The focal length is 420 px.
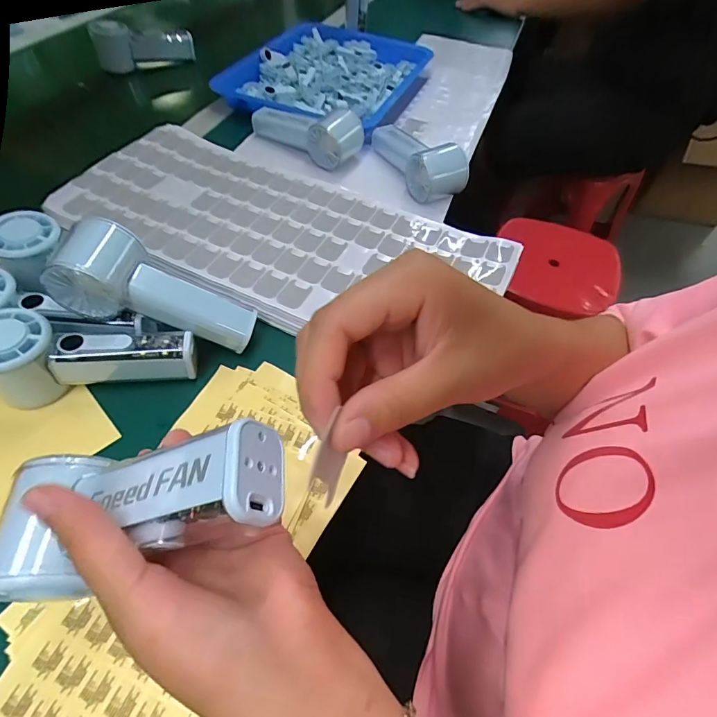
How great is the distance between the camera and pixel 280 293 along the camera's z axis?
1.286ft

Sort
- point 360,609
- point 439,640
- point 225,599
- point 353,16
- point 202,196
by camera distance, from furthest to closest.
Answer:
point 353,16
point 202,196
point 360,609
point 439,640
point 225,599

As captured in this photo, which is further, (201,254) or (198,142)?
(198,142)

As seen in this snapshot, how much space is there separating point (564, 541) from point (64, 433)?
35.2 centimetres

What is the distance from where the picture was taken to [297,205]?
1.582 feet

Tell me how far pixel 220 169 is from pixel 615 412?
495 millimetres

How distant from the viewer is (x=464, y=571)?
35.5 cm

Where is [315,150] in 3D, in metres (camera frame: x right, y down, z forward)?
(-0.057, -0.273, 0.551)

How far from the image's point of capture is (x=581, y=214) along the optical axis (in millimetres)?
1252

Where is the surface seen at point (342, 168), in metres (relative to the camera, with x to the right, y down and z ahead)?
(-0.022, -0.257, 0.570)

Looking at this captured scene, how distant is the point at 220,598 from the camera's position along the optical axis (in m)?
0.162

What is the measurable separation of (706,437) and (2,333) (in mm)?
429

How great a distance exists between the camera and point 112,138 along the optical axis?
2.567 feet

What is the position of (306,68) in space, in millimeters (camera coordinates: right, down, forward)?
(-87, -488, 708)

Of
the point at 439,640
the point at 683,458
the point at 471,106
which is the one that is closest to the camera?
the point at 683,458

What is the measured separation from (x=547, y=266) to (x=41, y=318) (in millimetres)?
875

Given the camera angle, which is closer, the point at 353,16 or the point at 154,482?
the point at 154,482

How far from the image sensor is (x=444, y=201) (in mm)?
516

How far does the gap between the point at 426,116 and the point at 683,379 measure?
1.962 feet

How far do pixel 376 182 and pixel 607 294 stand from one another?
574 mm

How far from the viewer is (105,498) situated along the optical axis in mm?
182

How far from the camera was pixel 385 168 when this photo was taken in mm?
571

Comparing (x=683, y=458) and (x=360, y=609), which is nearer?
(x=683, y=458)
